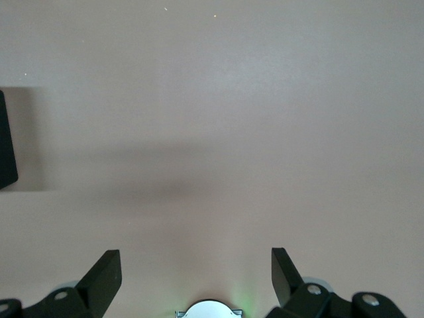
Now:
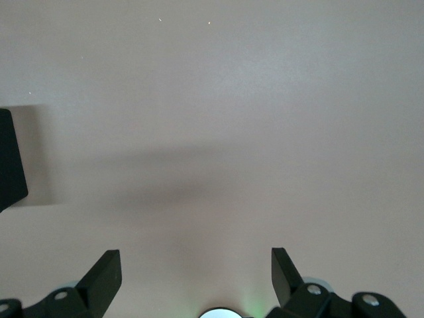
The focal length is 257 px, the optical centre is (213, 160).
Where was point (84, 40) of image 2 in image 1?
[86, 23]
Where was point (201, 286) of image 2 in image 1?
[191, 278]
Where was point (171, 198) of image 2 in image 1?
[167, 189]
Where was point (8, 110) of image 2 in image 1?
[1, 91]
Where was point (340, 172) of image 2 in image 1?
[333, 171]
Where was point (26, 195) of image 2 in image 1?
[16, 180]
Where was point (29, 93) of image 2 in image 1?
[24, 74]
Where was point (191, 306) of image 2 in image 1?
[181, 297]
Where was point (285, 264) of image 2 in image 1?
on the gripper
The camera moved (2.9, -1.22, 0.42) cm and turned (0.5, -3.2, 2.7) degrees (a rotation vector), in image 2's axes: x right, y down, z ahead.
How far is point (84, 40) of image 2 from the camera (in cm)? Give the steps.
In image 1: (86, 23)
Lens distortion: small
Corrected for the turn = (86, 23) rotated by (-0.5, 3.2, -2.7) degrees = (98, 35)
Shift in x = 98 - 84 = 14 px
Pixels from centre = 98 - 213 = -115 px
Depth = (focal length * move right - pixels from centre * move ahead) / shift = (257 * 2.9 - (-115) * 0.42) / 14 = (745.3 - (-48.3)) / 14 = 793.6 / 14 = 56.7 cm
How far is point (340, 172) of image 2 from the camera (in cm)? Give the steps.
In image 1: (333, 171)
Lens distortion: small
Corrected for the turn = (333, 171) rotated by (-0.5, 3.2, -2.7) degrees = (351, 167)
Shift in x = 351 - 340 = 11 px
Pixels from centre = 351 - 213 = 138 px
Depth = (focal length * move right - pixels from centre * move ahead) / shift = (257 * 2.9 - 138 * 0.42) / 11 = (745.3 - 57.96) / 11 = 687.34 / 11 = 62.5 cm
